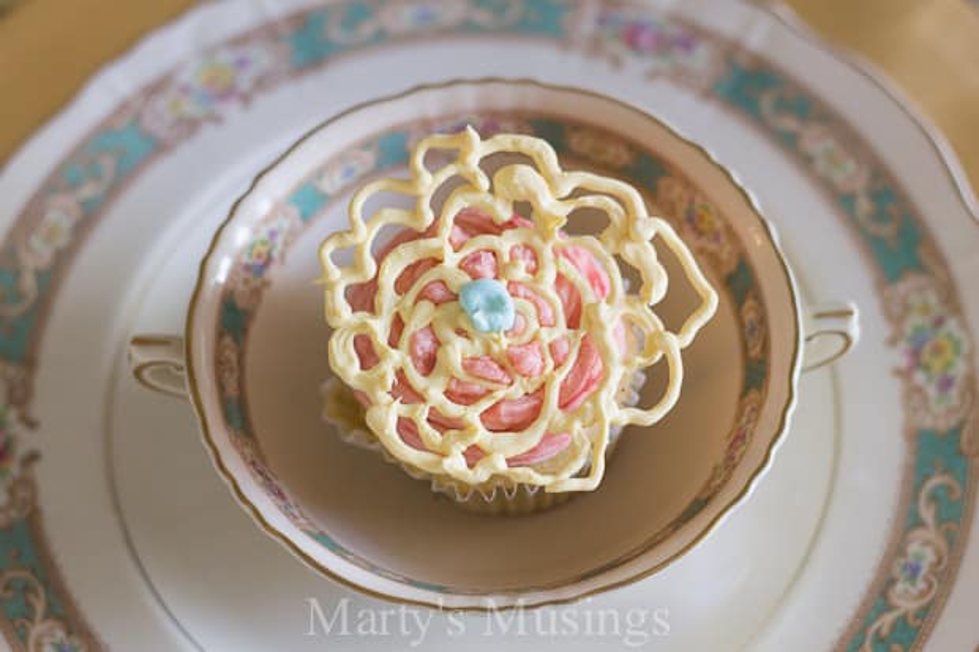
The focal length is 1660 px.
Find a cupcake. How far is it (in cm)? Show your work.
Position in the image: (498, 322)
Edge pixels: (453, 499), (545, 142)
Size in pixels = √((545 − 453)² + (499 − 142)²) = 369 px
Real size ≈ 6.5 cm
Distance = focal length × real size / size in pixels = 1660 × 6.5 / 369 = 29.2 cm
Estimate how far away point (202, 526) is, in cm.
33.6
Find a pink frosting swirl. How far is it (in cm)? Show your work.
Position in the image: (487, 363)
Edge pixels: (373, 278), (591, 392)
Size in pixels = √((591 − 373)² + (392 − 278)²) = 246 px
Real size ≈ 4.4 cm
Distance = focal length × real size / size in pixels = 1660 × 4.4 / 246 = 29.7 cm
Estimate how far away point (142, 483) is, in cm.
34.0
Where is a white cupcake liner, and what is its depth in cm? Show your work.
Position in the image: (449, 485)
Edge pixels: (322, 415), (607, 457)
Size in pixels = √((607 − 322)² + (457 − 415)²) = 288 px
Real size ≈ 5.7 cm
Distance = focal length × real size / size in pixels = 1660 × 5.7 / 288 = 32.9 cm
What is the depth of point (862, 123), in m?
0.359
